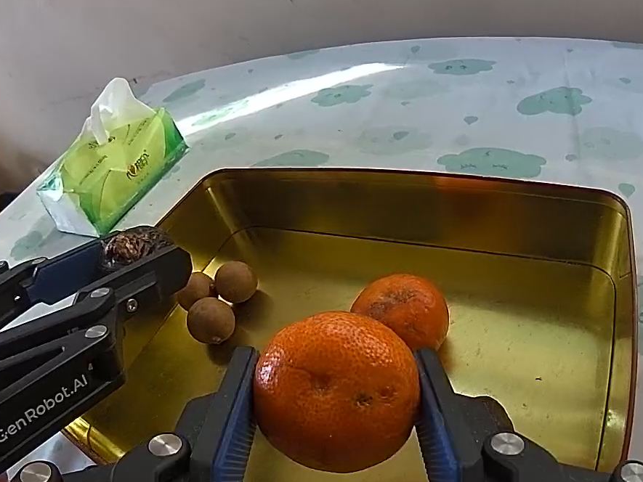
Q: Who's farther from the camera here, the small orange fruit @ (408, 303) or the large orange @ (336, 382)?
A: It's the small orange fruit.
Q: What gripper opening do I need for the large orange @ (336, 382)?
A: Maybe 3.9cm.
